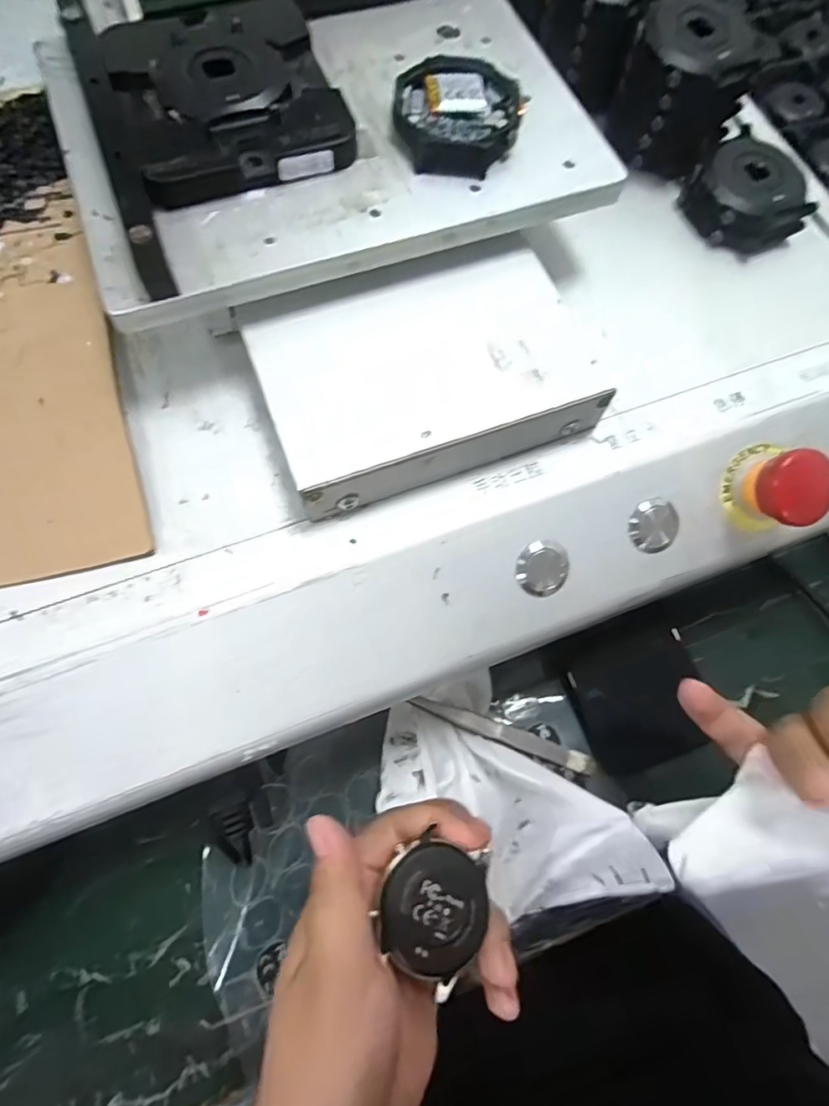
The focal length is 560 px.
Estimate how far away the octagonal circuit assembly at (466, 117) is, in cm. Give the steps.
Endpoints: (392, 114), (523, 114)
Real size ≈ 5.1 cm
Apparent size = 523 - 392 = 131 px
Distance from the camera = focal length · real size / apparent size = 560 · 5.1 / 131 = 21.8 cm
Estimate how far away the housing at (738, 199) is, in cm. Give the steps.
Endpoints: (789, 156), (709, 245)
Real size ≈ 5.5 cm
Apparent size = √((789 - 709)² + (245 - 156)²) = 120 px
Distance from the camera = focal length · real size / apparent size = 560 · 5.5 / 120 = 25.7 cm
